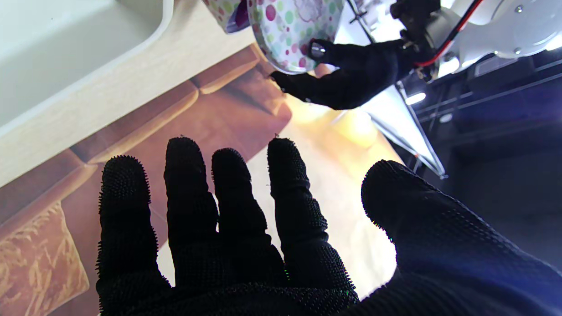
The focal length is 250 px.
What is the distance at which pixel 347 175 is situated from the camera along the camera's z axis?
1115 mm

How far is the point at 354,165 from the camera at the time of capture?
1.16 meters

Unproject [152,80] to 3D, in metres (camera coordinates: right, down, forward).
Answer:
(-0.266, -0.161, 0.509)

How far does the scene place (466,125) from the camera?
293.6 centimetres

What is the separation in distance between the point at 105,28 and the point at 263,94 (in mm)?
754

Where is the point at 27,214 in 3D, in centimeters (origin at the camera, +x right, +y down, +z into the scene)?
(-59.1, 13.2, 54.7)

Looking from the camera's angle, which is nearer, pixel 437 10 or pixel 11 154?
pixel 437 10

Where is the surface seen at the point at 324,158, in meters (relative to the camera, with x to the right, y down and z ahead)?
(0.185, 0.003, 1.070)

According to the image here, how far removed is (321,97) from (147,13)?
20.6cm

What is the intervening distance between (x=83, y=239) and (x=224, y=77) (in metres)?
0.65

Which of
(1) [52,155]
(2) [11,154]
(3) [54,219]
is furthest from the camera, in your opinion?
(3) [54,219]

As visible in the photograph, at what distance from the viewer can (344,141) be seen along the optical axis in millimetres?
1164

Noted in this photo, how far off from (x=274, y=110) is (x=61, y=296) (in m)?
0.83

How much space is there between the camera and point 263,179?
35.84 inches

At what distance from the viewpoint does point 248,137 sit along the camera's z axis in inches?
35.49

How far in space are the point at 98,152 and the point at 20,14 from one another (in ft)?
1.89

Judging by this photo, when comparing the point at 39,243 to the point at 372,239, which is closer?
the point at 39,243

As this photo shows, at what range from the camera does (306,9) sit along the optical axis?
0.27 m

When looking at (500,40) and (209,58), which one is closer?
(500,40)

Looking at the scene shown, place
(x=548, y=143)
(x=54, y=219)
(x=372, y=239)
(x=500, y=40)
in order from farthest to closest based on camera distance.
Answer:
(x=548, y=143) → (x=372, y=239) → (x=54, y=219) → (x=500, y=40)

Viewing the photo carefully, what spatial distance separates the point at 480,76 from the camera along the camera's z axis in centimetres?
301.9

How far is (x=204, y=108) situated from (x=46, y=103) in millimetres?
625

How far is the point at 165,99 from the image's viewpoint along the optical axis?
761 millimetres
